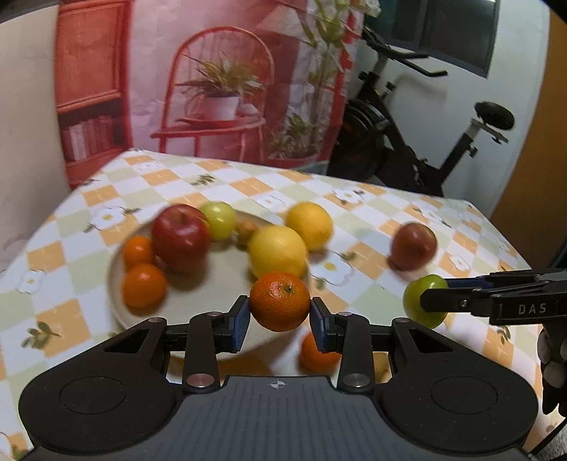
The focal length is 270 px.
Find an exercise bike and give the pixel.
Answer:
[404, 164]

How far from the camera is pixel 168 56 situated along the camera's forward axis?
0.57m

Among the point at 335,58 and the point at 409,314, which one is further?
the point at 335,58

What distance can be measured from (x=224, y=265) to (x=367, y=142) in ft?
4.17

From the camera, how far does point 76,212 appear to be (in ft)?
1.00

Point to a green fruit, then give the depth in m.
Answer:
(219, 220), 0.279 m

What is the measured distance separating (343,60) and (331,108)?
26.0cm

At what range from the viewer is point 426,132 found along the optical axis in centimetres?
127.0

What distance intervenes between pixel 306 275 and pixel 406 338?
17.4 centimetres

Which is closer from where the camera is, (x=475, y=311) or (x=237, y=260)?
(x=475, y=311)

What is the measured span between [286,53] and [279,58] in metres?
0.04

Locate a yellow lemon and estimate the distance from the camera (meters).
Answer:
(277, 251), 0.232 meters

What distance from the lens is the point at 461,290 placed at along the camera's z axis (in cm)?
16.2

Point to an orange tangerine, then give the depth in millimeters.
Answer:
[279,301], 144 millimeters

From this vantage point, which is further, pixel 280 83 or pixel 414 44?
pixel 414 44

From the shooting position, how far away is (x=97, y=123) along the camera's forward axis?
0.54 metres

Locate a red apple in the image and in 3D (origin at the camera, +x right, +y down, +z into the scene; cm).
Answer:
(179, 235), at (-8.6, -0.3, 22.2)

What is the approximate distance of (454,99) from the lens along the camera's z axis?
1.06 m

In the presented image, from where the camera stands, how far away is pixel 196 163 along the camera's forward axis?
0.48 meters

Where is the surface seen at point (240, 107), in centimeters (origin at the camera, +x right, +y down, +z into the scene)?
(-13.5, -47.2, 86.1)

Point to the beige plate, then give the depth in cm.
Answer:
[209, 301], 23.4 cm

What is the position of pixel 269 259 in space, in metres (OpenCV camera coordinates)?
(-0.008, 0.017, 0.231)

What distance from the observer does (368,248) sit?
34.8cm
